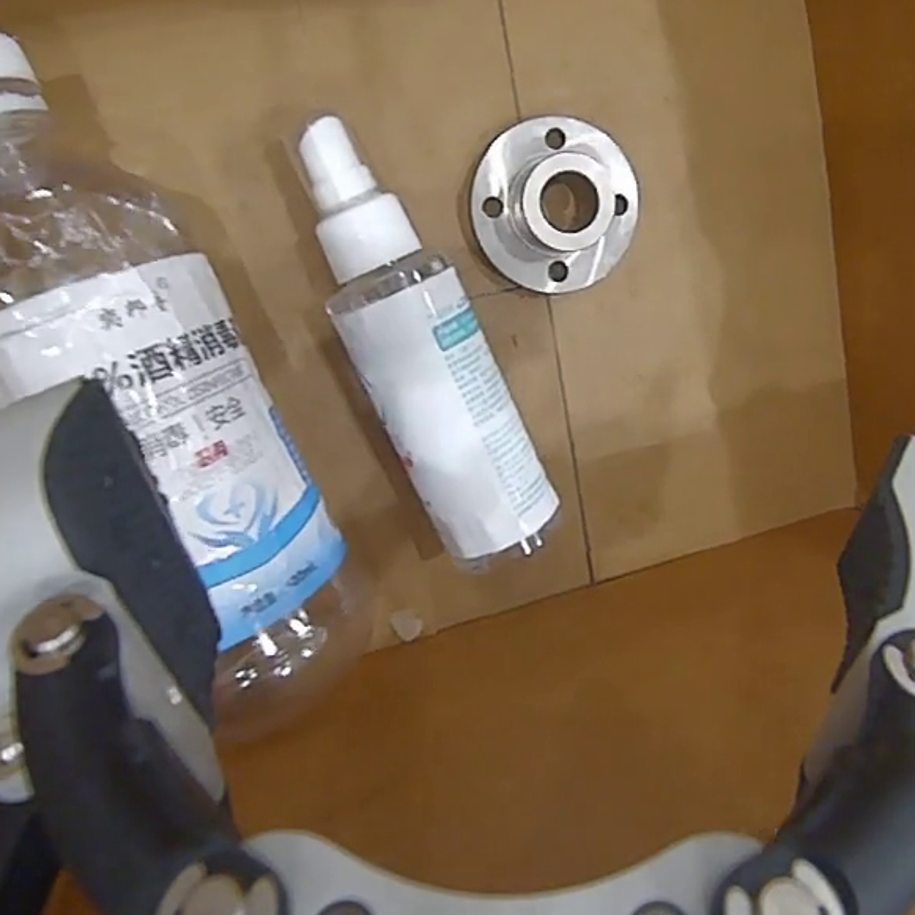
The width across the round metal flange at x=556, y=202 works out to 5.7 centimetres.
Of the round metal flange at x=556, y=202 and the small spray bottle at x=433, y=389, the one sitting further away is the round metal flange.
